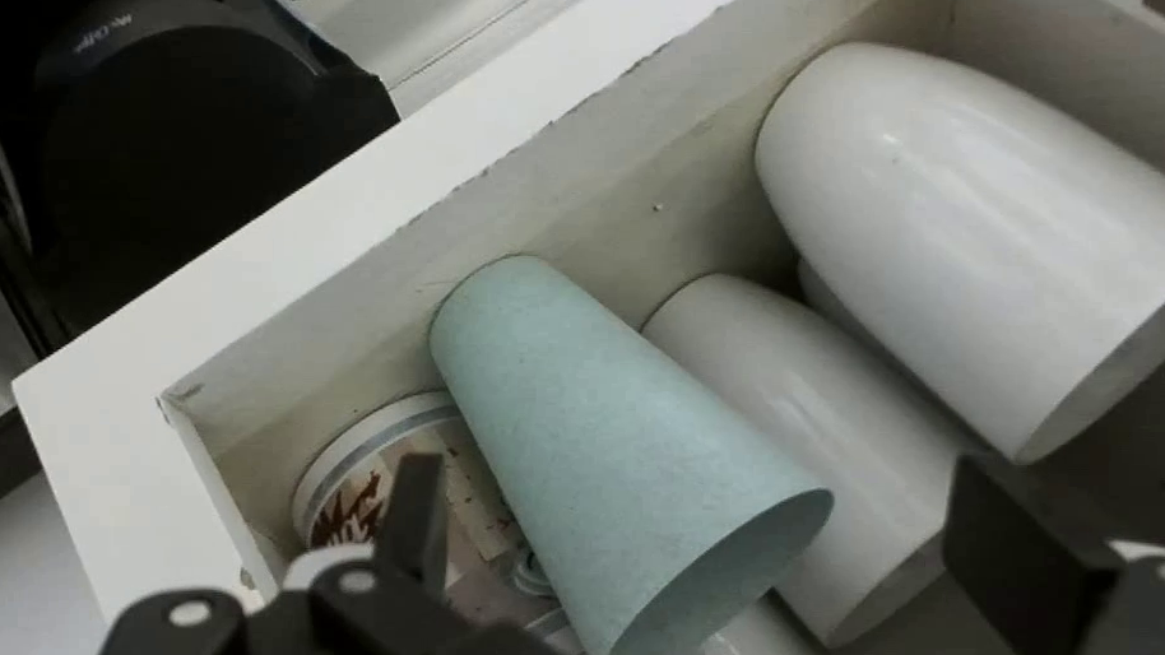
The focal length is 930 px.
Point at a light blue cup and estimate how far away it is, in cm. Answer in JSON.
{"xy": [673, 511], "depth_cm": 25.9}
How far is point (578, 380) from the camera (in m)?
0.290
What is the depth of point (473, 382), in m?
0.313
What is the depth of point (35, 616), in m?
0.585
